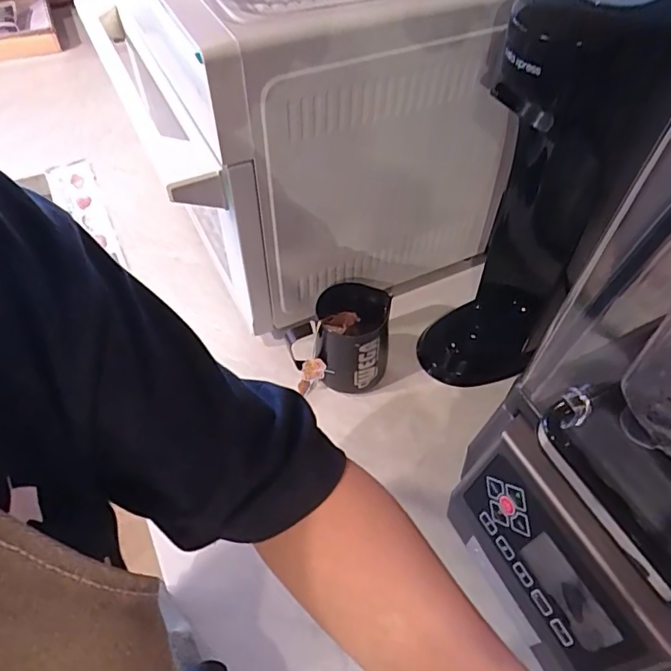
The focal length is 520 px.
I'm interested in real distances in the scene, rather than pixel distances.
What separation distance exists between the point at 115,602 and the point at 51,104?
1.067m

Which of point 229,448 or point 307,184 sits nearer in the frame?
point 229,448

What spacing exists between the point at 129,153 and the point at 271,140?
0.546 m

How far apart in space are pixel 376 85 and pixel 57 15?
3.617 ft

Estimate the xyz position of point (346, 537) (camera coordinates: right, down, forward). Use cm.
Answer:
(0.6, 11.2, 28.7)

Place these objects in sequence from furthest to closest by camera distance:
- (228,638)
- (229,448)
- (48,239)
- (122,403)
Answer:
1. (228,638)
2. (229,448)
3. (122,403)
4. (48,239)

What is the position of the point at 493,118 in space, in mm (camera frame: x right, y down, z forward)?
(171, -235, 560)

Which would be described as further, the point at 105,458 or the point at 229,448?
the point at 229,448

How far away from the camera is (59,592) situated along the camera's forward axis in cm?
19.0

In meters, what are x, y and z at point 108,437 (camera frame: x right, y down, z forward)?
(-0.101, 0.045, 0.229)

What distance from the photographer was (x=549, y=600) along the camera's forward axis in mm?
382

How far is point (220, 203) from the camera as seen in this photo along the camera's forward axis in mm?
478

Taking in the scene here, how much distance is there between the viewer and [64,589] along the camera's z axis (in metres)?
0.191

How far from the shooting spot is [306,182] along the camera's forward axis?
1.628ft

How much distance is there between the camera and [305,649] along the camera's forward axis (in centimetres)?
45.9

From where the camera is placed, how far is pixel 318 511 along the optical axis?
297mm

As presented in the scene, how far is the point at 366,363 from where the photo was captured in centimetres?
57.6

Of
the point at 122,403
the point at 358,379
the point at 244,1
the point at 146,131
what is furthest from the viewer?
the point at 358,379

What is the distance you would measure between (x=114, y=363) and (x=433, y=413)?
45.3 centimetres

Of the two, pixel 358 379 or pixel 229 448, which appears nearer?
pixel 229 448

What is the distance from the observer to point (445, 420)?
61.1 cm

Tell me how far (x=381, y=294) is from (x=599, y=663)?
378 mm
